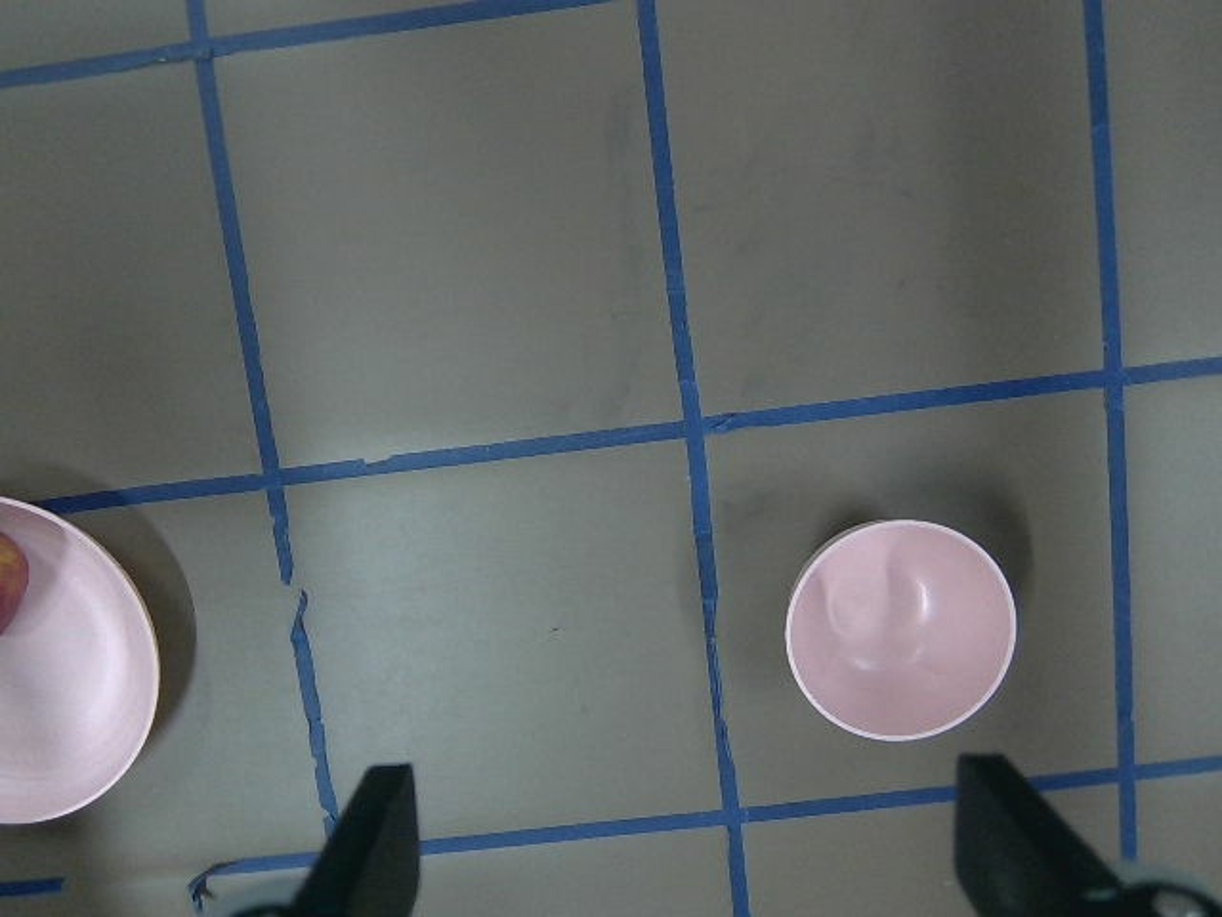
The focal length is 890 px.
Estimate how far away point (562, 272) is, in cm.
49.4
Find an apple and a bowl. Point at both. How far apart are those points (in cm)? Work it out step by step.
Apple: at (14, 568), depth ≈ 49.3 cm
Bowl: at (902, 621), depth ≈ 51.7 cm
Gap in the image plane ≈ 50.4 cm
Depth gap = 51.7 − 49.3 = 2.4 cm
Straight-line distance = √(gap in the image plane² + depth gap²) = √(50.4² + 2.4²) = 50.5 cm
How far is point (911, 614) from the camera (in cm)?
51.6
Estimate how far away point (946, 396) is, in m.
0.500
